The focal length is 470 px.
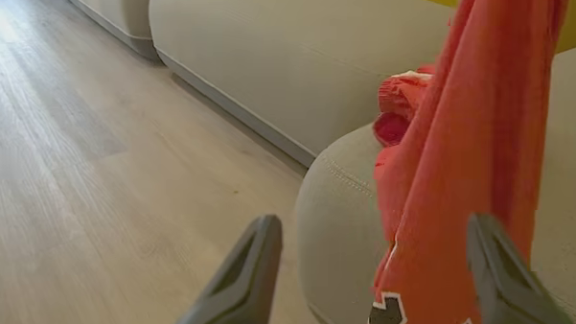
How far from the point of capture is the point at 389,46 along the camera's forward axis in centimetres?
92.3

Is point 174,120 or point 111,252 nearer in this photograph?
point 111,252

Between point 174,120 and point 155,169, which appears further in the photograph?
point 174,120

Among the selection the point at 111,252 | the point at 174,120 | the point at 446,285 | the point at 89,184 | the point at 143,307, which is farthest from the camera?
the point at 174,120

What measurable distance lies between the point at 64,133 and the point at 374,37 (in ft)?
3.091

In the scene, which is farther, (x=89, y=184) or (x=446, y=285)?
(x=89, y=184)

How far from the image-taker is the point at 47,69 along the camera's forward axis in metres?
1.915

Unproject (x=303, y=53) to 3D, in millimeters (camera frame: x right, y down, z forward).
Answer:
(33, -228, 999)

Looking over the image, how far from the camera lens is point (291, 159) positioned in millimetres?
1256

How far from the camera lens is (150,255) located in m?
0.967

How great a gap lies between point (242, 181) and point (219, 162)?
11.2 cm

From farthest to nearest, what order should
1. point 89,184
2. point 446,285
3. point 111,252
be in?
point 89,184 > point 111,252 > point 446,285

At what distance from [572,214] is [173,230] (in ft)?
2.637

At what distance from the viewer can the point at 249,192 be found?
1.132 m

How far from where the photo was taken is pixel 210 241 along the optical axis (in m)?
0.992

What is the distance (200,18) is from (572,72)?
0.986m

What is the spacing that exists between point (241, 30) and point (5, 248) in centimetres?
67.7

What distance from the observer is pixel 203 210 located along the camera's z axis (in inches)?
42.67

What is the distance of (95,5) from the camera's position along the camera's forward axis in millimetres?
2154

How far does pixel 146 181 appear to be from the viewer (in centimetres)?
120.5

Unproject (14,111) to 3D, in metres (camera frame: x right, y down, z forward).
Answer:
(-0.809, -0.151, 1.586)

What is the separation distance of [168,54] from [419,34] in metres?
0.934

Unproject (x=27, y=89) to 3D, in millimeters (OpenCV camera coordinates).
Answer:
(-855, -241, 1751)
